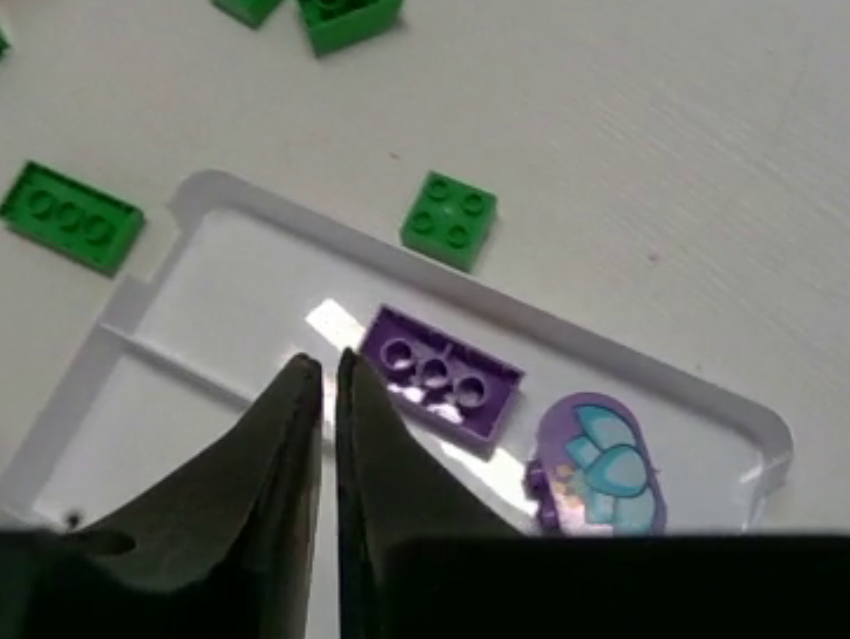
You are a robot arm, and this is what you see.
Would going 300mm forward take the gripper's fingertips beyond the flat purple brick near (x=442, y=374)? (yes/no) Yes
In the picture, does the path from the green brick near (x=449, y=217) to the round-topped purple brick near (x=592, y=463) go down or up? down
What horizontal direction, left or right, takes the round-topped purple brick near (x=592, y=463) to the green brick near (x=449, y=217) in this picture? left
The round-topped purple brick near (x=592, y=463) is the destination. Which way should the flat purple brick near (x=442, y=374) be pushed: left or right? right
Which way, up or down in the image, would the green brick near (x=449, y=217) have to slide to end up at the flat purple brick near (x=442, y=374)? down
